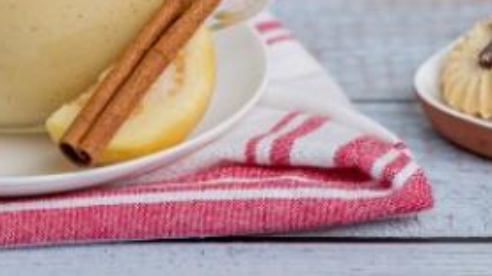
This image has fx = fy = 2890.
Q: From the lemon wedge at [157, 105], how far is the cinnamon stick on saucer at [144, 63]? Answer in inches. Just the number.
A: 0.5
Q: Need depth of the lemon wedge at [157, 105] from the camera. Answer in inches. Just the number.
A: 34.4
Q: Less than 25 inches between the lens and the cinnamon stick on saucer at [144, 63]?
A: No
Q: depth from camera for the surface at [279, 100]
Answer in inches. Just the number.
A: 36.3
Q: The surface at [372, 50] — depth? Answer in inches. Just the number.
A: 39.3
